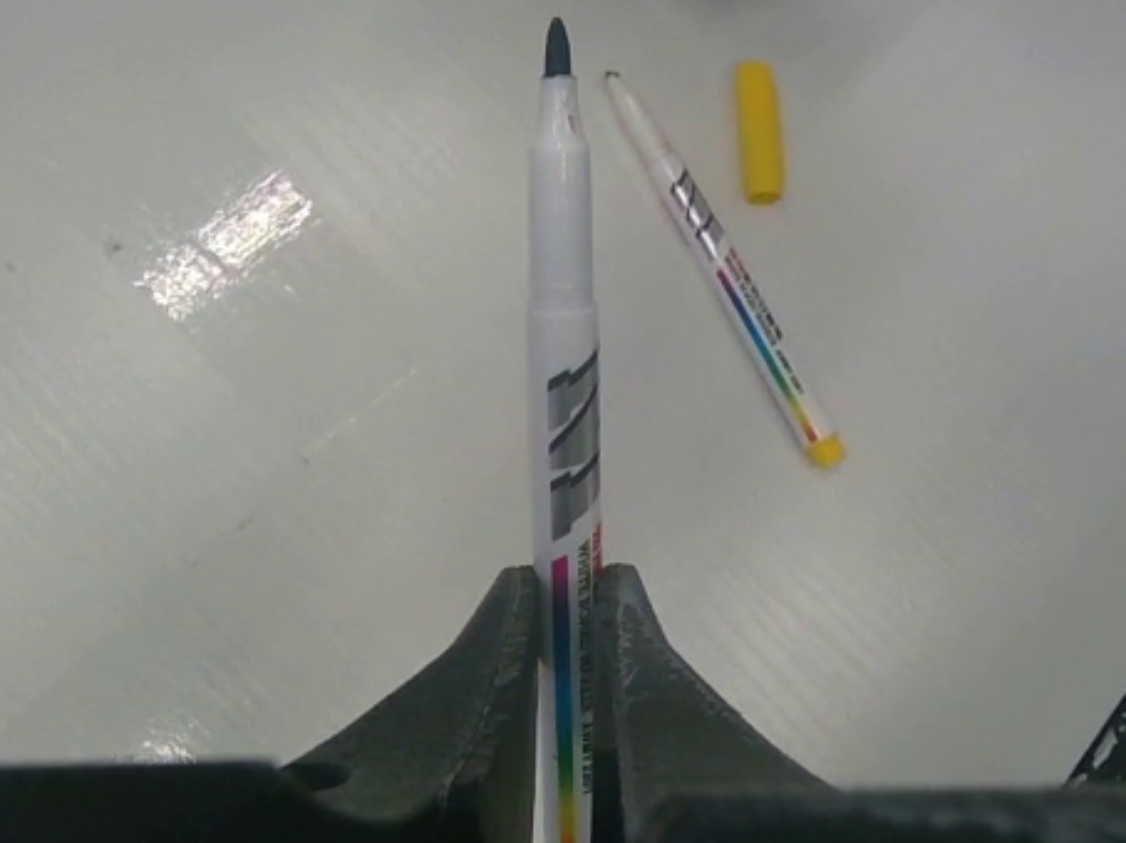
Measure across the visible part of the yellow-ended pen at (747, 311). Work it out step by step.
Actual span ≈ 13.0 cm
Edges: (613, 72), (834, 465)
Span in pixels = √((834 − 613)² + (465 − 72)²) = 451 px
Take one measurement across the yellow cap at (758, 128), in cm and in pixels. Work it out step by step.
Actual span ≈ 4.4 cm
Edges: (751, 61), (767, 202)
Span in pixels = √((767 − 751)² + (202 − 61)²) = 142 px
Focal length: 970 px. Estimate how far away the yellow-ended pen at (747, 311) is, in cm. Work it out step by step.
Distance from the camera = focal length × actual span ÷ span in pixels = 970 × 13.0 ÷ 451 = 28.0 cm
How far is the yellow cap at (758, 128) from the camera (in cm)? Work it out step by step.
Distance from the camera = focal length × actual span ÷ span in pixels = 970 × 4.4 ÷ 142 = 30.1 cm
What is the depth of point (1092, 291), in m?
0.32
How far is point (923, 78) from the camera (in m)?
0.32
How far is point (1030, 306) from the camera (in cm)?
31.0
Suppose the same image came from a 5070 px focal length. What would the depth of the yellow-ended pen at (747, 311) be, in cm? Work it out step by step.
Distance from the camera = focal length × actual span ÷ span in pixels = 5070 × 13.0 ÷ 451 = 146.1 cm
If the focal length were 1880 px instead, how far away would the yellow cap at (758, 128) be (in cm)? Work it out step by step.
Distance from the camera = focal length × actual span ÷ span in pixels = 1880 × 4.4 ÷ 142 = 58.3 cm
